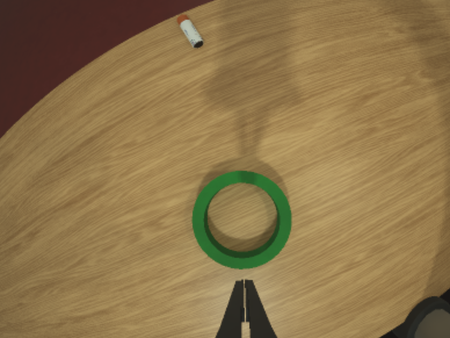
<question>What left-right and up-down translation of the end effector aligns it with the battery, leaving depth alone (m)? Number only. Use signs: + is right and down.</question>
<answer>(-0.062, -0.241)</answer>
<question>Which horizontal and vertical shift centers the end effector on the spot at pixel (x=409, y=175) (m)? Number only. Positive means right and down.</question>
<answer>(0.209, -0.074)</answer>
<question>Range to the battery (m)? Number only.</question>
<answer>0.246</answer>
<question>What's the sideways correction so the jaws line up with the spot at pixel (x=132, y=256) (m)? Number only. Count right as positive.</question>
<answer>-0.132</answer>
